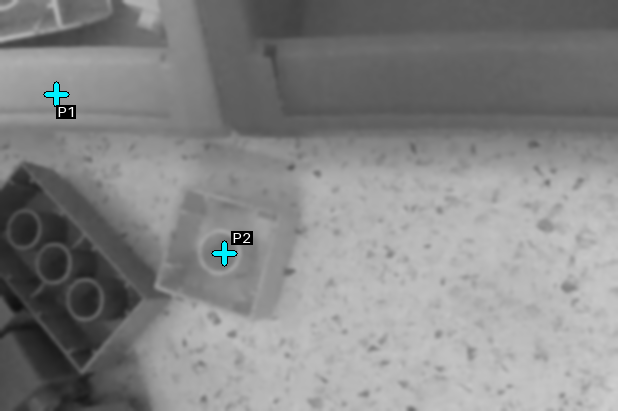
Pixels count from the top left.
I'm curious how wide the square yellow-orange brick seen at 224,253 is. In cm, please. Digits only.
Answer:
3.4
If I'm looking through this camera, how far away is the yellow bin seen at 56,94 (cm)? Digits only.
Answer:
21.2
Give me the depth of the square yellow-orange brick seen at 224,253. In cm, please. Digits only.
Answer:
20.9
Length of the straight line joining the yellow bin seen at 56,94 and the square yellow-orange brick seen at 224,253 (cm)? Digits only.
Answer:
6.8
